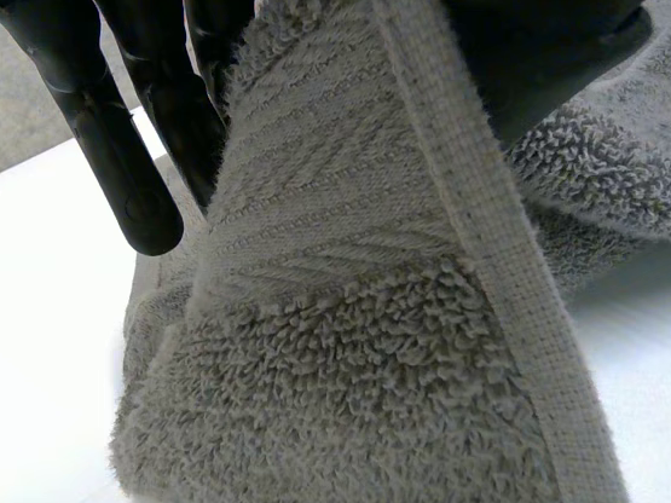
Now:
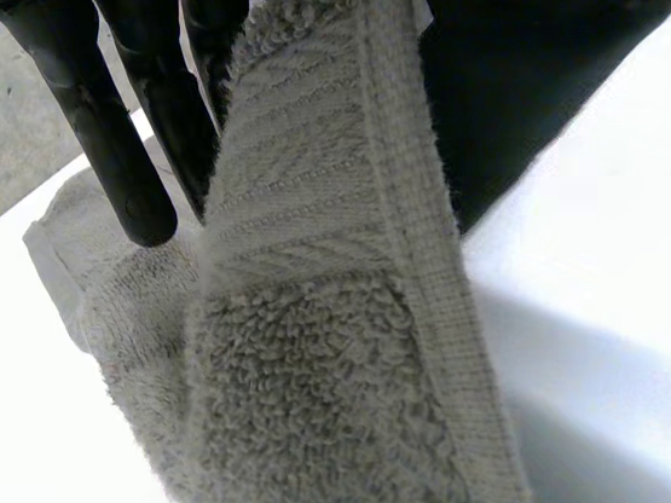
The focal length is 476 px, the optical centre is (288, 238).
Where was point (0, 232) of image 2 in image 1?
[14, 180]
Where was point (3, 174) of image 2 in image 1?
[27, 127]
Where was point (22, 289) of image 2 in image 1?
[26, 238]
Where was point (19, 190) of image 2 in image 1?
[40, 144]
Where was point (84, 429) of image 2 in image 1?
[59, 373]
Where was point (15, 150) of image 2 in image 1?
[43, 107]
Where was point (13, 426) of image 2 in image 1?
out of view
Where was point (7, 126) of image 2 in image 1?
[42, 84]
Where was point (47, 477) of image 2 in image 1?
[21, 406]
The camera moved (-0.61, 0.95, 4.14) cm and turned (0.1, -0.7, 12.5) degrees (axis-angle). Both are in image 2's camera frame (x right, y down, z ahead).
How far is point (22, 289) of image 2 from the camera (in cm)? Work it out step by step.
In image 1: (26, 238)
Lens distortion: small
Corrected for the turn = (26, 238) rotated by (-0.1, 0.7, -12.5) degrees = (40, 295)
Shift in x = 40 - 22 = 18 px
Pixels from centre = 40 - 288 = -248 px
Depth = (focal length × move right - pixels from centre × move ahead) / shift = (476 × (-0.61) - (-248) × 4.14) / 18 = (-290.36 - (-1026.72)) / 18 = 736.36 / 18 = 40.9 cm
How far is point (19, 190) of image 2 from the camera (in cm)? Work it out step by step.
In image 1: (40, 144)
Lens distortion: small
Corrected for the turn = (40, 144) rotated by (-0.1, 0.7, -12.5) degrees = (33, 200)
Shift in x = 33 - 19 = 14 px
Pixels from centre = 33 - 288 = -255 px
Depth = (focal length × move right - pixels from centre × move ahead) / shift = (476 × (-0.61) - (-255) × 4.14) / 14 = (-290.36 - (-1055.7)) / 14 = 765.34 / 14 = 54.7 cm
